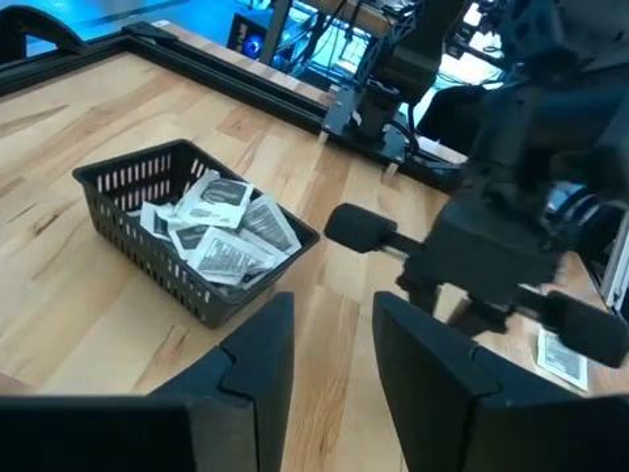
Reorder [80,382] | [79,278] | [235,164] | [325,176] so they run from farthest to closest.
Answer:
[325,176]
[235,164]
[79,278]
[80,382]

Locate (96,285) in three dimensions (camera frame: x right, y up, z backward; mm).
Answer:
(-158, -36, -299)

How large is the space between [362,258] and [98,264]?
0.248m

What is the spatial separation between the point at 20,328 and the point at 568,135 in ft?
1.061

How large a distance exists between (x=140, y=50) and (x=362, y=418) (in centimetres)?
59.3

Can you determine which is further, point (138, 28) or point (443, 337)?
point (138, 28)

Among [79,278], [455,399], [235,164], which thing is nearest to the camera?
[455,399]

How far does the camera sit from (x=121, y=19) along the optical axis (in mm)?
3133

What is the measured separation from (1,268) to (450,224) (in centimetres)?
29.3

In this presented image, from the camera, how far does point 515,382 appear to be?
63 mm

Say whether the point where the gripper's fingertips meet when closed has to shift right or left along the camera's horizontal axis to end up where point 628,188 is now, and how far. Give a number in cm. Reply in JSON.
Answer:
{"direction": "right", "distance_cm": 12.1}

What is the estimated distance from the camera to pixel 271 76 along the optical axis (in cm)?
73.9

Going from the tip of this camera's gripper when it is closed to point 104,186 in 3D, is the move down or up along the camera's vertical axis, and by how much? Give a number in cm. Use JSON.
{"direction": "up", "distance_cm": 5.8}

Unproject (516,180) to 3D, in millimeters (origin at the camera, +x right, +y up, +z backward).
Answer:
(109, 30, -232)

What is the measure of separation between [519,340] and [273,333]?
422mm

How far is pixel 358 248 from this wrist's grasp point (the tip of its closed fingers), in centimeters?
18.6

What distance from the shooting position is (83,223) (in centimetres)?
33.8

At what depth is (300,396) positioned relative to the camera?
0.294 m

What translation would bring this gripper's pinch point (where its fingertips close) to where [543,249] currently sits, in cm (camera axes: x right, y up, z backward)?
(11.1, 1.3, -11.1)

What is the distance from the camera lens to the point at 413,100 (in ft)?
1.874

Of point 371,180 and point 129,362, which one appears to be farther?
point 371,180

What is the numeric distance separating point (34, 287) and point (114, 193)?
0.092 m

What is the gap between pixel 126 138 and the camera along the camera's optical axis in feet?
1.483

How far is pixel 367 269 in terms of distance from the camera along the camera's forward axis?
0.431 metres

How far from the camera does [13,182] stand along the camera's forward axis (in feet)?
1.124

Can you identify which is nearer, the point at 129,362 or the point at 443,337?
the point at 443,337

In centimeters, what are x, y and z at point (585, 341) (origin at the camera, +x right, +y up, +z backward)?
(15.2, -5.9, -24.2)
